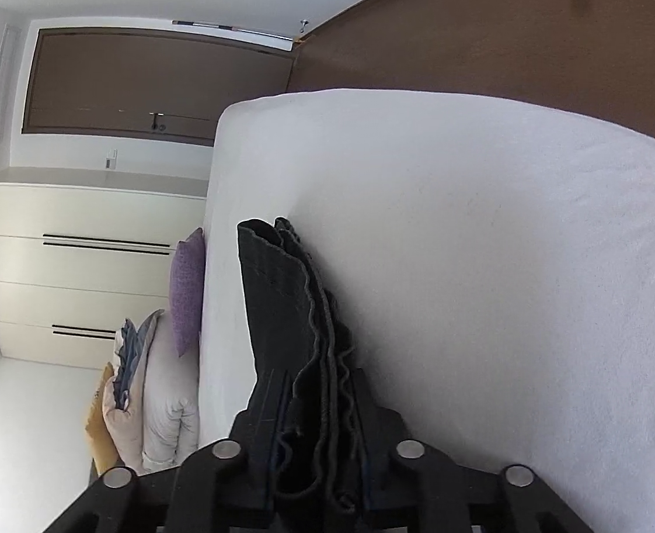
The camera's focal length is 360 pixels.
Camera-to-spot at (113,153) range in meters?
approximately 2.45 metres
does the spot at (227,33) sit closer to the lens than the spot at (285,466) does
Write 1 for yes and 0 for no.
0
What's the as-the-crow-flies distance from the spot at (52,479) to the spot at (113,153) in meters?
approximately 2.47 metres
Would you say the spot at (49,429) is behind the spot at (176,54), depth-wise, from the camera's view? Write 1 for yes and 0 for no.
0
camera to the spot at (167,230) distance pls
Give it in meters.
approximately 2.34 metres
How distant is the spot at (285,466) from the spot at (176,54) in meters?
approximately 3.12 metres
